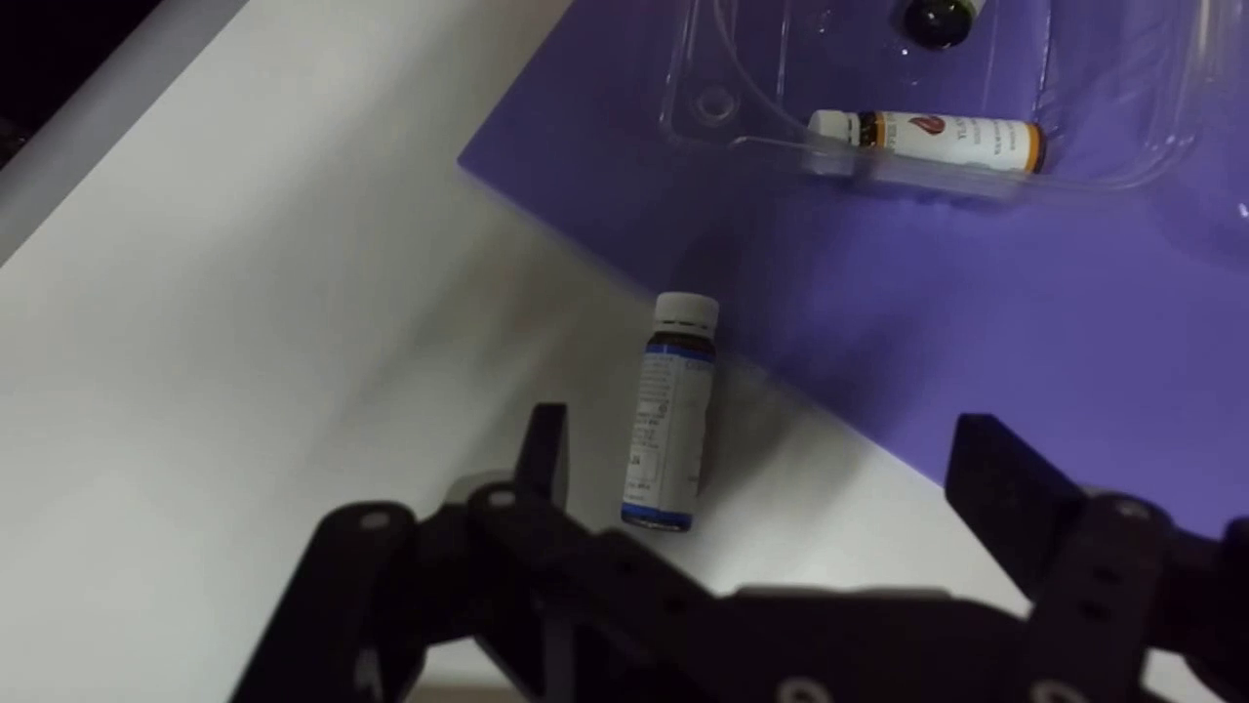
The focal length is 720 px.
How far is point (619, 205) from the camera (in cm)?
26.3
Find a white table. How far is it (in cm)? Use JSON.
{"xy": [245, 322], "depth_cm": 25.3}
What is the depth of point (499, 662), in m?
0.112
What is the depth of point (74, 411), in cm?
24.7
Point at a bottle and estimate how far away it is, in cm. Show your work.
Location: (668, 421)
Edges: (655, 530), (688, 293)
Size in pixels = √((688 - 655)² + (530 - 293)²) = 239 px
Real size ≈ 7.8 cm
Depth = focal length · real size / size in pixels = 720 · 7.8 / 239 = 23.5 cm
